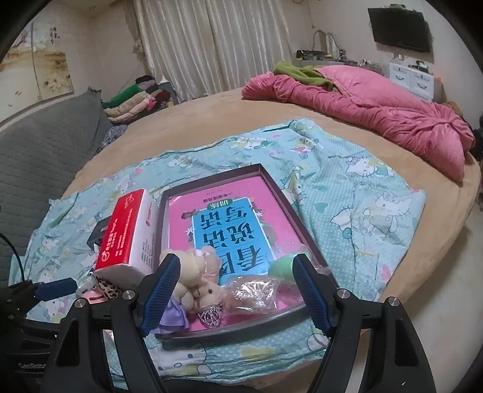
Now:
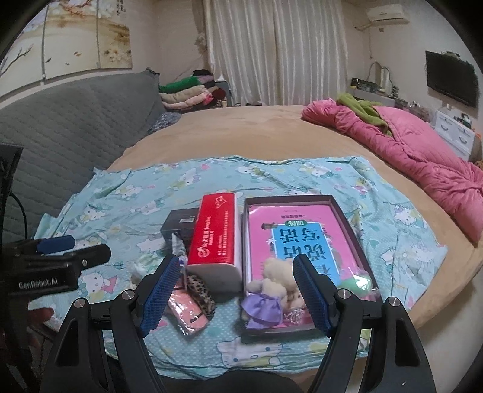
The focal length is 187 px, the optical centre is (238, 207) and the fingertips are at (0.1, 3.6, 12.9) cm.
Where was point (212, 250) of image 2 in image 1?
[112, 252]
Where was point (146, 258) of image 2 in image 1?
[80, 273]
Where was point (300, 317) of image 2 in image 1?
[217, 316]
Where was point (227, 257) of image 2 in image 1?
[122, 256]
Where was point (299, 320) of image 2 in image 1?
[215, 320]
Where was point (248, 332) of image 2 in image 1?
[160, 338]
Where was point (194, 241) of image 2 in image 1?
[102, 247]
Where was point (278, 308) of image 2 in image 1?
[176, 309]
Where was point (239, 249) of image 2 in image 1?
[147, 247]
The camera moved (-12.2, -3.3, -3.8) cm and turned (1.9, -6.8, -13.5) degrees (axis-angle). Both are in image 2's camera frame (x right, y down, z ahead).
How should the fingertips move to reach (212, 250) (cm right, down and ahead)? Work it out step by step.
In image 1: (112, 252)
Lens distortion: too large to triangulate
Estimated depth: about 26.7 cm
Right of the camera: about -3.7 cm
Down from the camera: about 6.4 cm
Offset = (right, down, depth) - fingertips = (-3.7, 6.4, 26.7) - (0.1, 3.6, 12.9) = (-3.8, 2.8, 13.8) cm
Between the fingers? no
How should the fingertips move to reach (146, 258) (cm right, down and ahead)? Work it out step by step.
In image 1: (80, 273)
Lens distortion: too large to triangulate
Estimated depth: about 31.5 cm
Right of the camera: about -17.3 cm
Down from the camera: about 9.8 cm
Offset = (right, down, depth) - fingertips = (-17.3, 9.8, 31.5) - (0.1, 3.6, 12.9) = (-17.4, 6.2, 18.6) cm
Between the fingers? no
